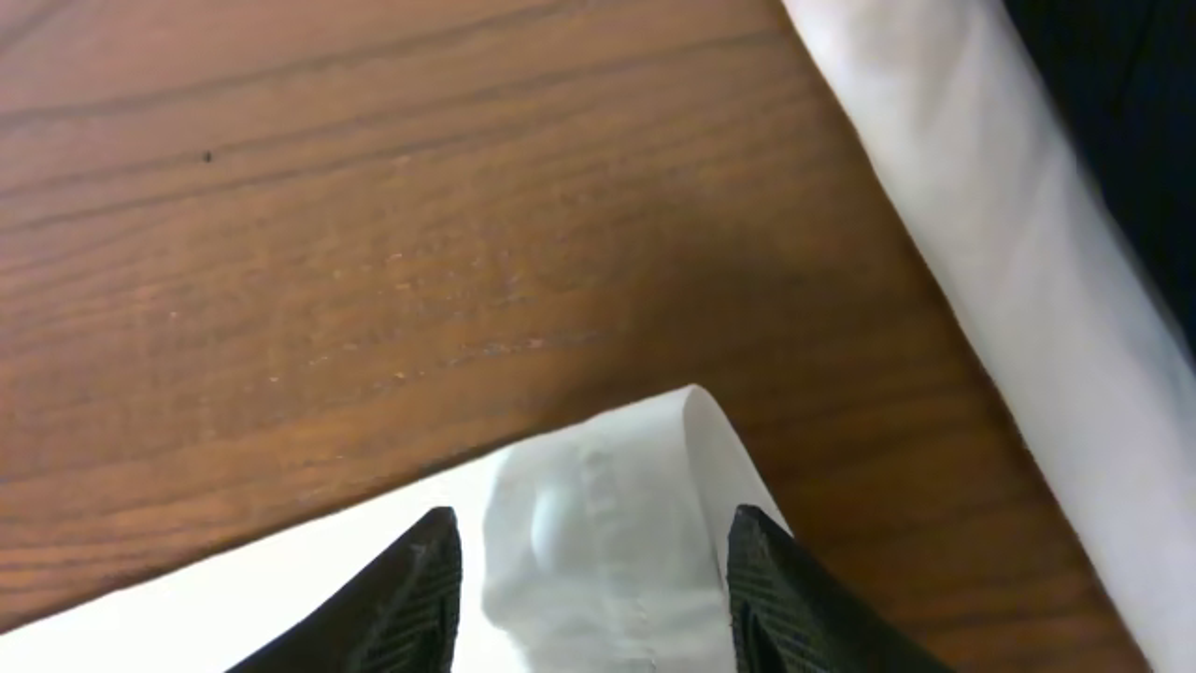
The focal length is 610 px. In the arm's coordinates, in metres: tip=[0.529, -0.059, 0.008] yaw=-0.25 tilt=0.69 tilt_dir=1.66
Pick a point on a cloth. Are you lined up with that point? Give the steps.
Cloth: at (924, 64)
Going straight down, the gripper lands at: (606, 549)
Gap right in the image ≈ 0.057 m
Gap up in the image ≈ 0.083 m
Image right, in the arm's axes = (cos(yaw), sin(yaw)) = (cos(-0.25), sin(-0.25)) = (0.969, -0.247)
Image up, in the arm's axes = (-sin(yaw), cos(yaw)) = (0.247, 0.969)
Move = gap right × image right + gap up × image up = 0.057 × (0.969, -0.247) + 0.083 × (0.247, 0.969) = (0.076, 0.066) m
New position = tip + move = (0.529, -0.059) + (0.076, 0.066) = (0.605, 0.007) m
Distance to move = √(0.076² + 0.066²) = 0.101 m
Lined up (within 0.02 m)? 0.101 ≥ 0.02, so no
